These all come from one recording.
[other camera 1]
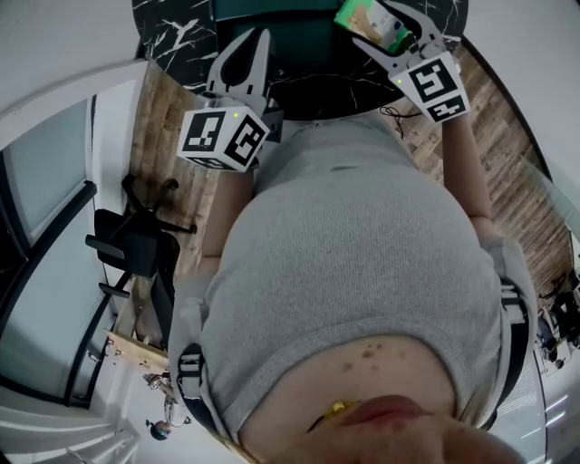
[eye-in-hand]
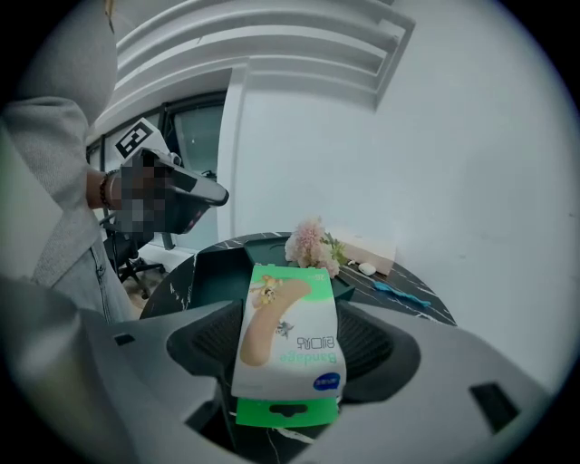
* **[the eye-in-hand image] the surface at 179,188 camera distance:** 13.7 centimeters
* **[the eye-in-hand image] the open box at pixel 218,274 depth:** 31.0 centimeters
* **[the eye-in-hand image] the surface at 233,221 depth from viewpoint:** 97.6 centimeters
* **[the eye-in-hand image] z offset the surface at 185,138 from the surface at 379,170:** 42.0 centimeters
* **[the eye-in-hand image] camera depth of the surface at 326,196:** 90.2 centimeters
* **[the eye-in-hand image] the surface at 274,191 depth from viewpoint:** 90.4 centimeters
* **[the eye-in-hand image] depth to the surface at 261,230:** 99.9 centimeters
